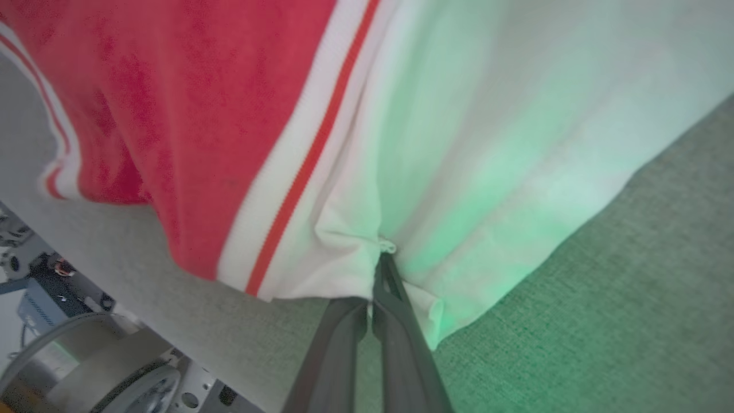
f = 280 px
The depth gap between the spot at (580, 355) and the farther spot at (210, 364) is 1.9 inches.
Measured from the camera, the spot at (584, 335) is 3.2 inches away.
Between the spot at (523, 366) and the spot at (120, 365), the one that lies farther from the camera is the spot at (120, 365).
